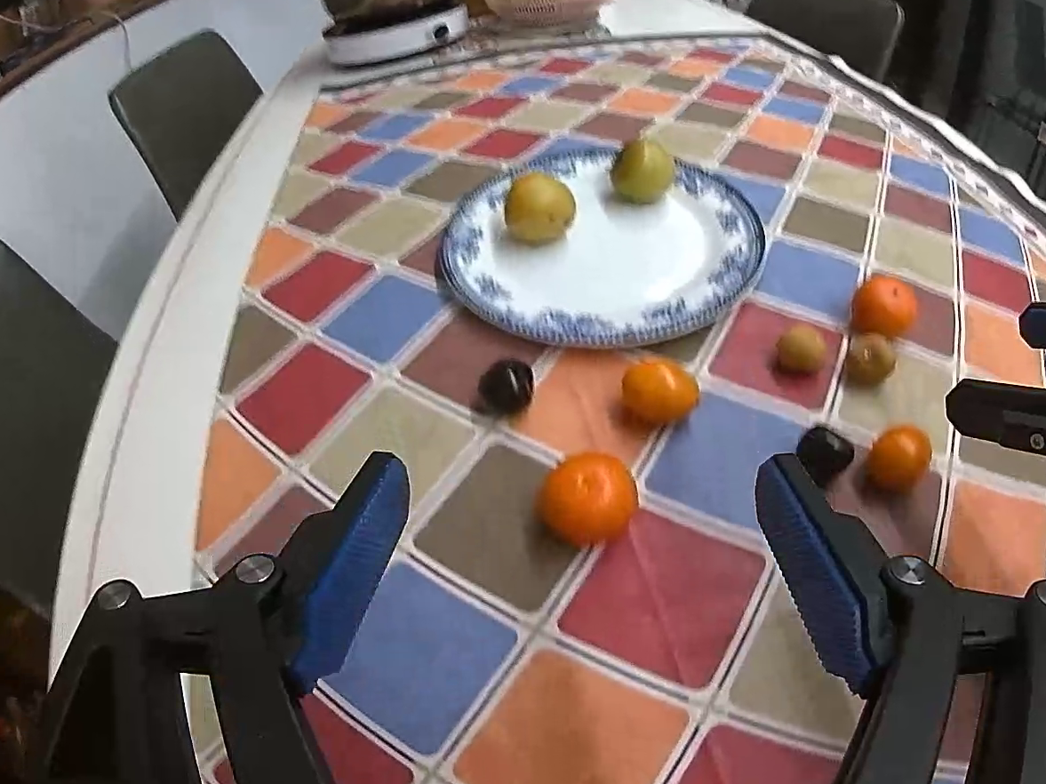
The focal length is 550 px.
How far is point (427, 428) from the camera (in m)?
0.268
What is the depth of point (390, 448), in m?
0.259
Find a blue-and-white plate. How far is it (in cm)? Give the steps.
Position in the image: (655, 272)
Edges: (442, 247), (765, 247)
Size in pixels = 765 − 442 = 323 px
Actual size ≈ 21.5 cm
Depth = focal length × actual size / size in pixels = 550 × 21.5 / 323 = 36.6 cm
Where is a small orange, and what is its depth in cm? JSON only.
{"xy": [590, 492], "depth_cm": 20.4}
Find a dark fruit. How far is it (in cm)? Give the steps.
Position in the image: (507, 388)
Edges: (478, 387), (533, 387)
Size in pixels = 533 − 478 = 55 px
Actual size ≈ 2.7 cm
Depth = focal length × actual size / size in pixels = 550 × 2.7 / 55 = 27.0 cm
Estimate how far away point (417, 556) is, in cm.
21.7
